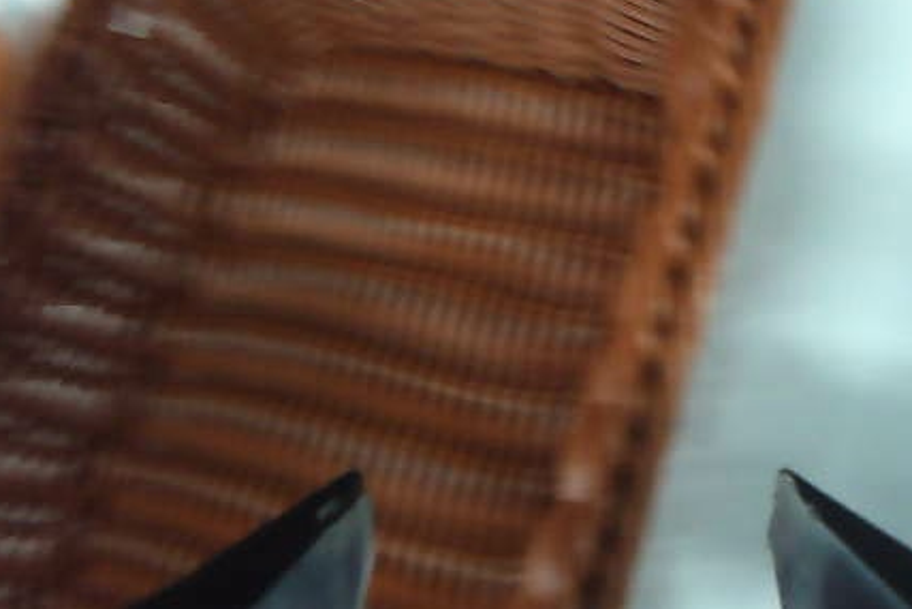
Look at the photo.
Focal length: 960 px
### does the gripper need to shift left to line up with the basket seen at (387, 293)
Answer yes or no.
yes

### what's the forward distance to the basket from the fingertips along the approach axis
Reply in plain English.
To be level with the basket, the gripper must still advance 157 millimetres.

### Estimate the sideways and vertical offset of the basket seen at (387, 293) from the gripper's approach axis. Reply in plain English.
The sideways and vertical offset from the gripper's axis to the basket seen at (387, 293) is 54 millimetres to the left and 24 millimetres down.

